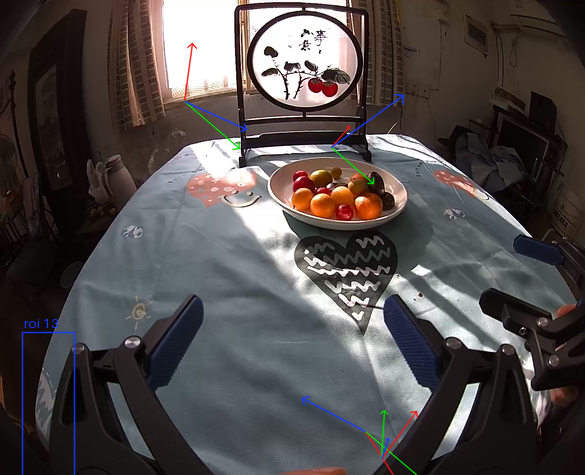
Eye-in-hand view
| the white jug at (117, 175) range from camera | 0.752 meters |
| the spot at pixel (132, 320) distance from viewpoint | 0.210 meters |
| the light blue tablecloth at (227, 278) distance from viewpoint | 0.271 meters |
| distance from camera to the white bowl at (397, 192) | 0.394 meters |
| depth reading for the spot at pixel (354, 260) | 0.295 meters |
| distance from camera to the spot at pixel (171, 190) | 0.428 meters |
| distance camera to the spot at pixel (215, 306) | 0.238 meters |
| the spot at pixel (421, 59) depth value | 0.886 meters |
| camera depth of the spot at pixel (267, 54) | 0.456 meters |
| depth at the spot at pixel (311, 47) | 0.434 meters |
